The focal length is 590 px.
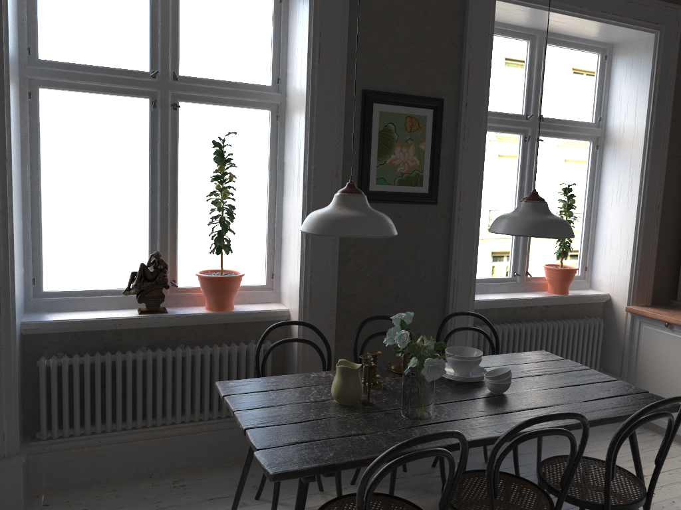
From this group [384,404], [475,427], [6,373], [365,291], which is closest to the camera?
[475,427]

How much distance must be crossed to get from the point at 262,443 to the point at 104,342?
142 cm

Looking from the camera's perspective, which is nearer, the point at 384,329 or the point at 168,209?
the point at 168,209

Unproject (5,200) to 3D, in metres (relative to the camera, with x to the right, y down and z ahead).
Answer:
(-1.58, -0.24, 2.58)

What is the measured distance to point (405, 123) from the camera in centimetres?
336

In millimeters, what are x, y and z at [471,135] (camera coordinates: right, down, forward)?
(634, -719, 3526)

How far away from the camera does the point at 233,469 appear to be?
3.33 m

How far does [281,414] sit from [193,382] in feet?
3.74

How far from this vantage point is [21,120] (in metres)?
2.90

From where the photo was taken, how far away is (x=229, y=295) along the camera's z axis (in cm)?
325

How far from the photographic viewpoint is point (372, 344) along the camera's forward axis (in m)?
3.47

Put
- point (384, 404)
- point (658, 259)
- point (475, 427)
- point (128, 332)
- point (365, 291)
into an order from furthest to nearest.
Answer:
point (658, 259) > point (365, 291) > point (128, 332) > point (384, 404) > point (475, 427)

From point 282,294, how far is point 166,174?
0.95 metres

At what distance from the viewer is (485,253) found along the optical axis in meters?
8.56

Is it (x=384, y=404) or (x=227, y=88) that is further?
(x=227, y=88)

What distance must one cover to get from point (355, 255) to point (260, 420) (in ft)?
4.27

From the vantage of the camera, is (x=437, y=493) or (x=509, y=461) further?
(x=509, y=461)

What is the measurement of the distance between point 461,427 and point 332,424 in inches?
19.5

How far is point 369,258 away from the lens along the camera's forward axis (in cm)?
338

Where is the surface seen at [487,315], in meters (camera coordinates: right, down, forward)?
(0.83, 0.41, 4.05)

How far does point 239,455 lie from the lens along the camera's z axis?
3.42 metres

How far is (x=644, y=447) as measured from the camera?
388cm

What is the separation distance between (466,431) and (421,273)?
1420mm
